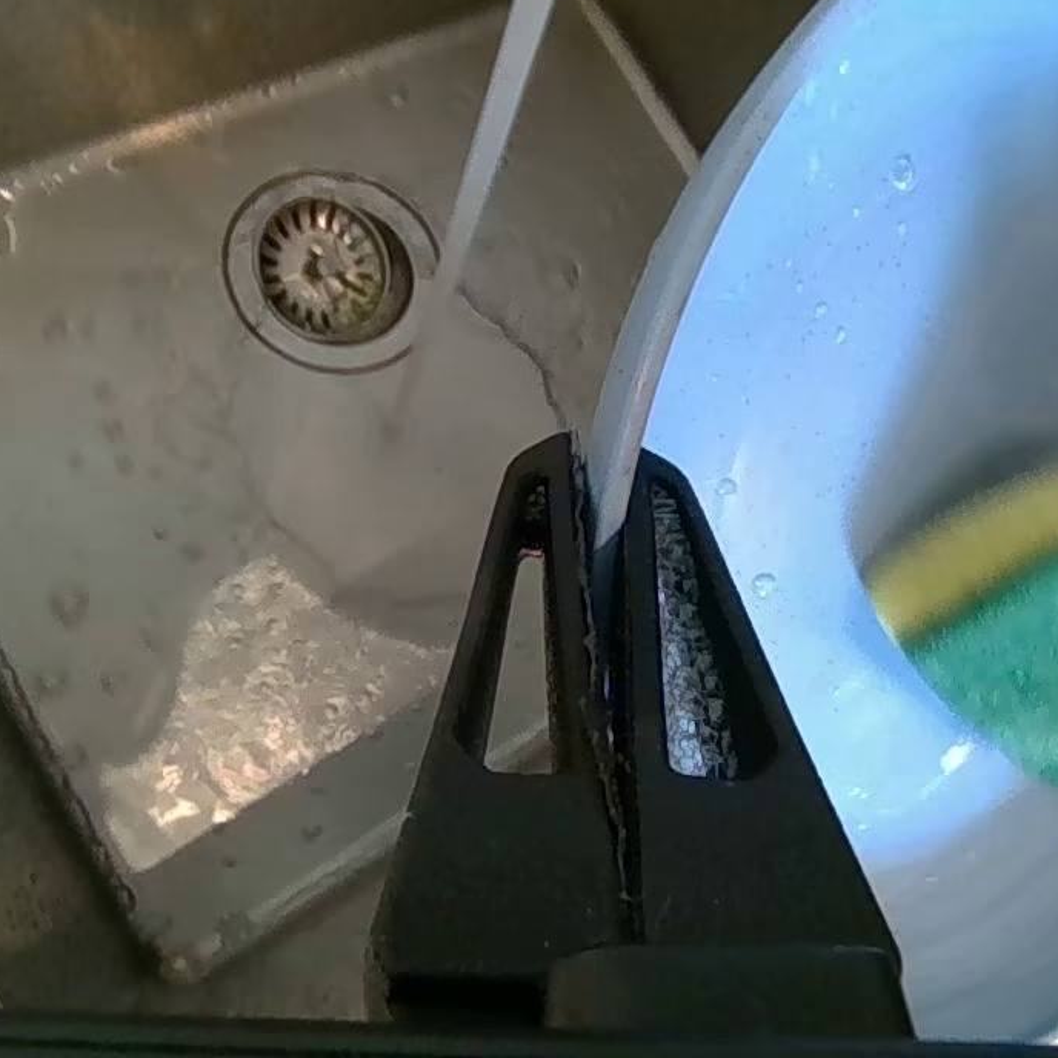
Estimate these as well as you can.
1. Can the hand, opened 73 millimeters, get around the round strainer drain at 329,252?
no
